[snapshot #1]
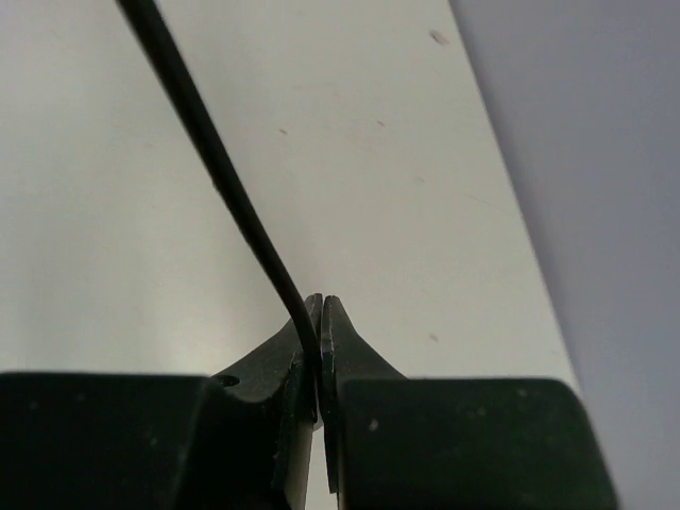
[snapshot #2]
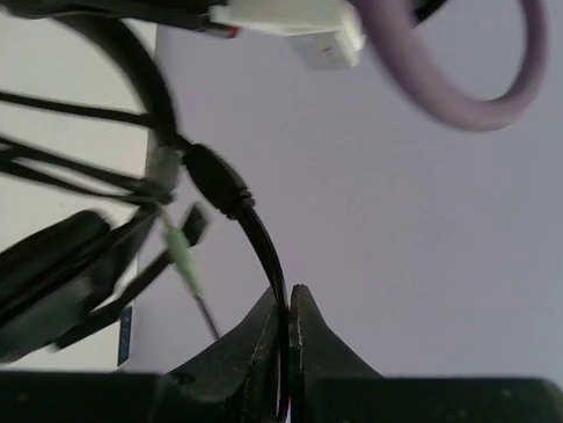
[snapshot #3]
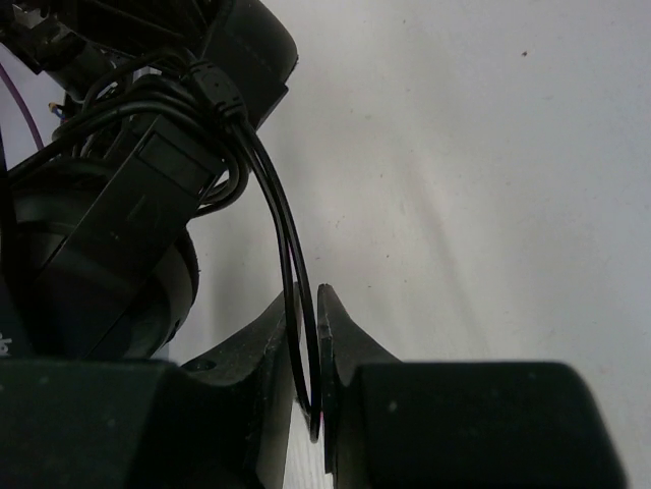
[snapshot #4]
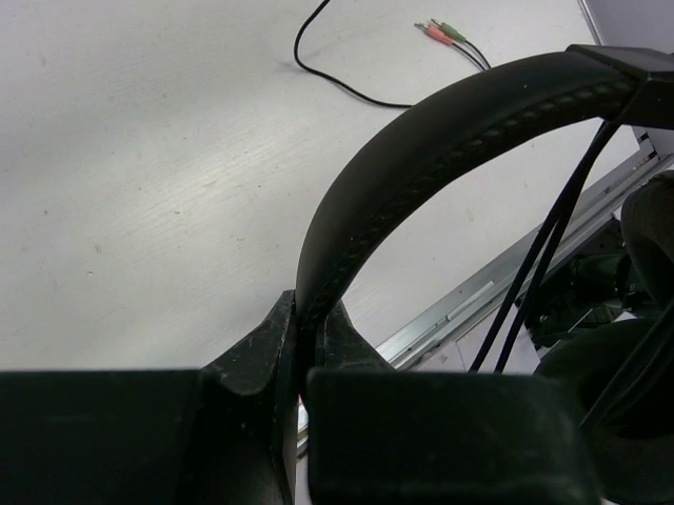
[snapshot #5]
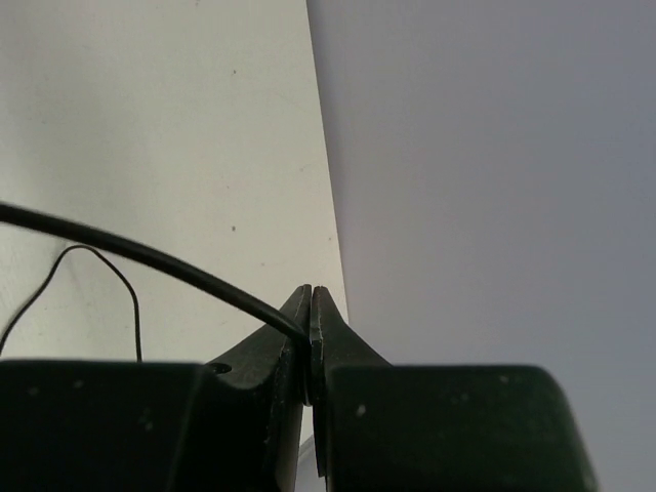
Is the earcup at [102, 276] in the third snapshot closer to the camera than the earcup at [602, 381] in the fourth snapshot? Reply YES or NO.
YES
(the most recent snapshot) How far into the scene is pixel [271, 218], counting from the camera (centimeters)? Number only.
59.5
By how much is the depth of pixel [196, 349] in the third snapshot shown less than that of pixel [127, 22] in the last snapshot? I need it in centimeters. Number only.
10.9
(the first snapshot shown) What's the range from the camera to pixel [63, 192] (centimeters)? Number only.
37.2
